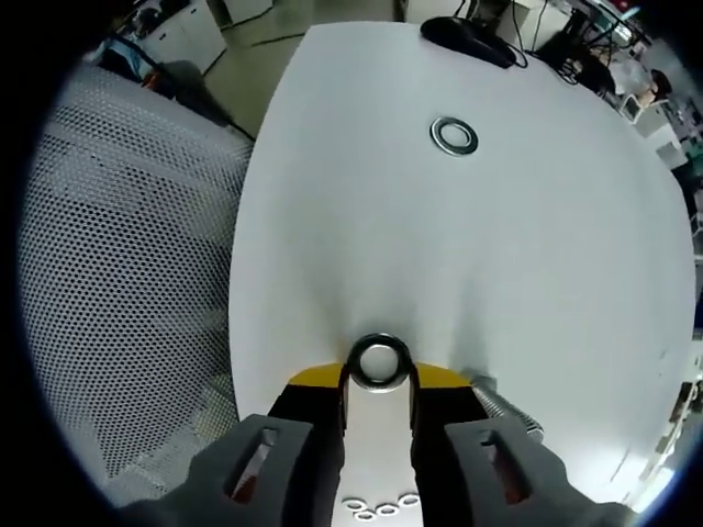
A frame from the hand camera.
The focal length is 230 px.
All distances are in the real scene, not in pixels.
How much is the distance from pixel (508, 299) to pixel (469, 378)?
About 0.054 meters
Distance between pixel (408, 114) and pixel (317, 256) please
About 0.119 meters
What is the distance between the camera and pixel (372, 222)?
About 0.132 meters
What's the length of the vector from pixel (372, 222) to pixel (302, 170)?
About 0.058 meters
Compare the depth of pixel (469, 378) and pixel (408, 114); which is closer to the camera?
Pixel (469, 378)
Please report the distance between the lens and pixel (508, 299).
About 0.126 meters
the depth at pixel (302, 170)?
About 0.136 meters
